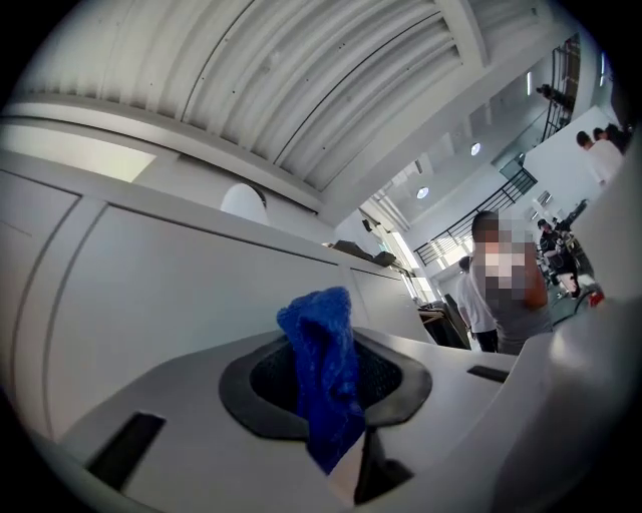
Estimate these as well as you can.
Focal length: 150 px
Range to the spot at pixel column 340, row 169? 47.1 in
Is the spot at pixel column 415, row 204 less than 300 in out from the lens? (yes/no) Yes
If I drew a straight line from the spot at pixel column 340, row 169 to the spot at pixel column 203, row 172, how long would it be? 40.4 in
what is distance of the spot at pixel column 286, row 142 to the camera 36.0 in
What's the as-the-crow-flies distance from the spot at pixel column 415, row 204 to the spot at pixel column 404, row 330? 254.5 in
